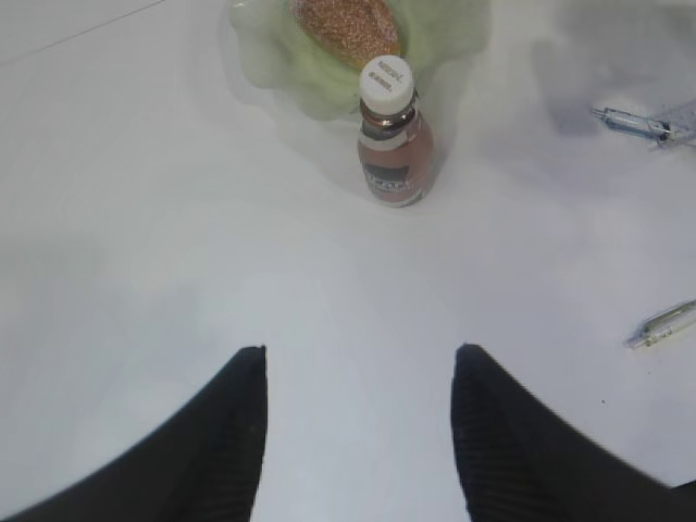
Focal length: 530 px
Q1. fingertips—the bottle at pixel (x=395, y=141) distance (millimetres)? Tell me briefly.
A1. The fingertips are 258 mm from the bottle at pixel (x=395, y=141).

